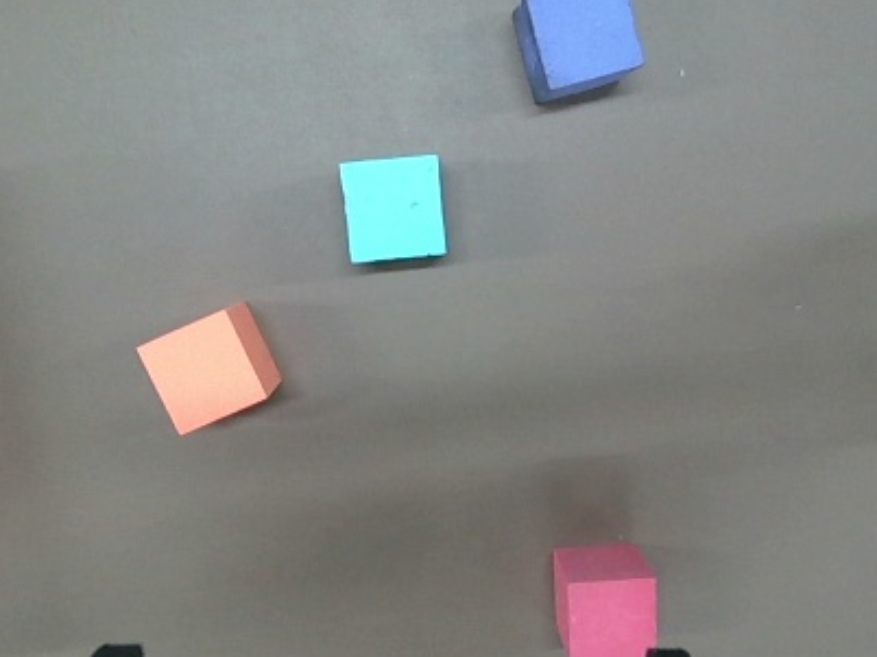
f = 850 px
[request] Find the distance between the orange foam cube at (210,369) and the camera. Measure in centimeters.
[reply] 51.0 cm.
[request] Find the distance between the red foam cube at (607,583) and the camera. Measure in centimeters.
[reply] 54.6 cm.
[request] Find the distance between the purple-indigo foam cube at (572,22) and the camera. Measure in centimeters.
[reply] 49.0 cm.
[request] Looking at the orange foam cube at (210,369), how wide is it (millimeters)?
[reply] 73 mm.
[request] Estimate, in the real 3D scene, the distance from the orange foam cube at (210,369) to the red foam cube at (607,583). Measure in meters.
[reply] 0.285 m.
